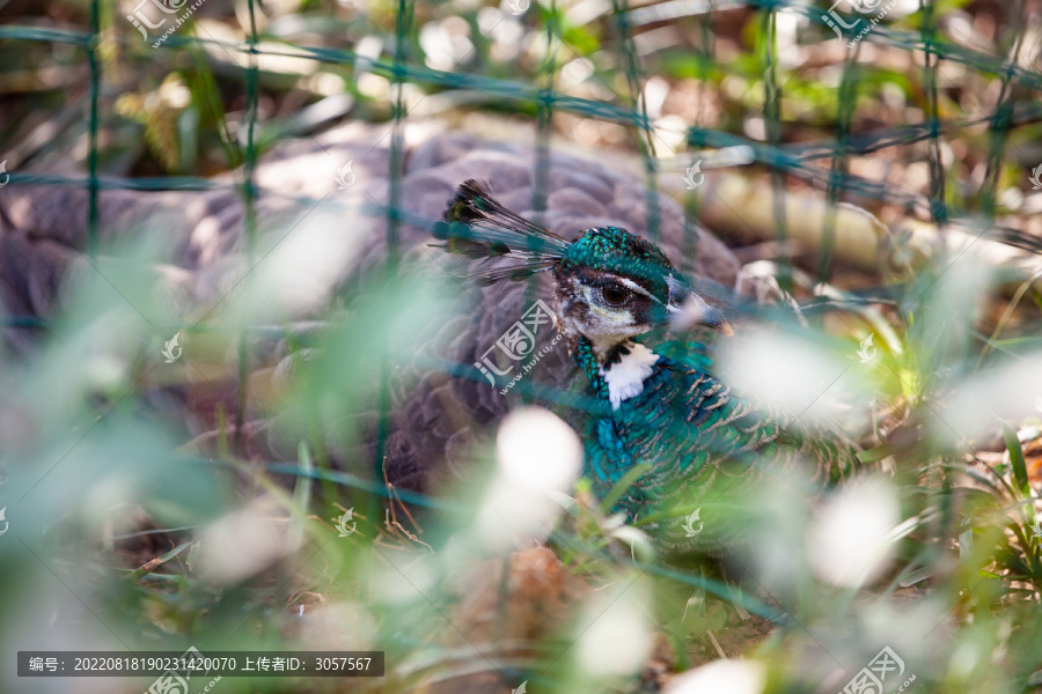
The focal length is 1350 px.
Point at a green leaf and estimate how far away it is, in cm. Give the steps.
Pixel: (1017, 460)
Edge pixels: (1006, 423), (1026, 497)
Size in the image = √((1026 - 1006)² + (497 - 423)²) = 77 px
Actual size ≈ 3.0 cm
Distance from the camera = focal length × actual size / size in the image = 1350 × 3.0 / 77 = 52.6 cm
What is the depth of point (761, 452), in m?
0.526
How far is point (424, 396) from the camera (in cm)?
60.7
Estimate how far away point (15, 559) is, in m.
0.402
